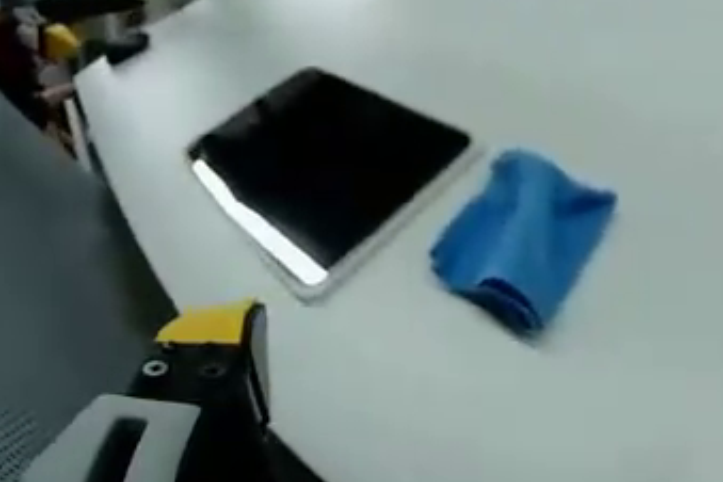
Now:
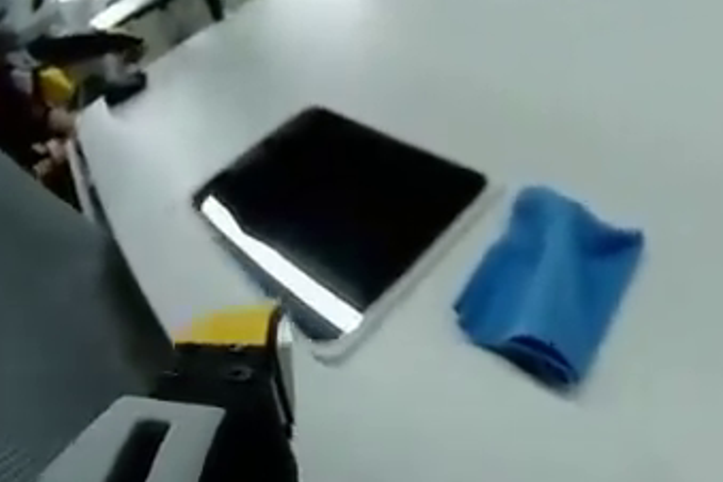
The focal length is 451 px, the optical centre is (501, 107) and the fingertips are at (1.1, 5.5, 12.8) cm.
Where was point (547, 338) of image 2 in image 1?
[516, 285]
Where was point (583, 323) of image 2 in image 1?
[552, 274]
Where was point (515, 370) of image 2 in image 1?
[483, 314]
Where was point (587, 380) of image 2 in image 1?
[553, 328]
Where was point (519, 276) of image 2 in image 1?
[493, 228]
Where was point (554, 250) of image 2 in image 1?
[528, 207]
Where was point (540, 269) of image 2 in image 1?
[514, 223]
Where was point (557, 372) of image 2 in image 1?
[521, 316]
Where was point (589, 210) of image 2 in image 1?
[564, 171]
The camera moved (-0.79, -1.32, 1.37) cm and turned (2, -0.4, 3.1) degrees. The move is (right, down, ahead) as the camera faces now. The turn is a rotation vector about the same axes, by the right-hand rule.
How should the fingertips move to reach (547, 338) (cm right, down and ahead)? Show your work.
Same point in image 1: (516, 285)
Lens distortion: too large to triangulate
Depth ≈ 17.6 cm
Right of the camera ≈ 2.0 cm
Down from the camera ≈ 10.0 cm
From the fingertips = (right, down, depth) − fingertips = (2.0, 10.0, 17.6) − (1.1, 5.5, 12.8) = (0.9, 4.5, 4.8) cm
If I closed now, would that point be between the fingertips? no
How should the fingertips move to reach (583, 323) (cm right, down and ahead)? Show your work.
Same point in image 1: (552, 274)
Lens distortion: too large to triangulate
Depth ≈ 19.5 cm
Right of the camera ≈ 3.9 cm
Down from the camera ≈ 10.3 cm
From the fingertips = (right, down, depth) − fingertips = (3.9, 10.3, 19.5) − (1.1, 5.5, 12.8) = (2.8, 4.8, 6.7) cm
If I closed now, would that point be between the fingertips? no
